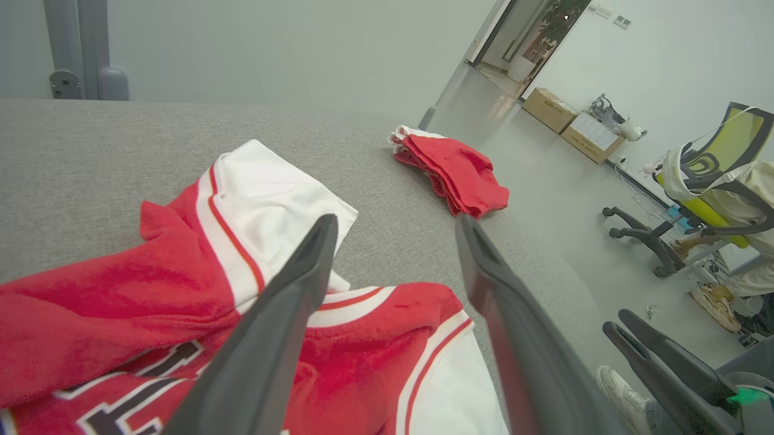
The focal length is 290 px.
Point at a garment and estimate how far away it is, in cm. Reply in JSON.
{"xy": [458, 168], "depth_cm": 38.1}
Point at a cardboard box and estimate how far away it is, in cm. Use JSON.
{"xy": [544, 106], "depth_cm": 322.0}
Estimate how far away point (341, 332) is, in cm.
15.8
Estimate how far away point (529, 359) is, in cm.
6.1
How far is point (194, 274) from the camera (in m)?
0.145
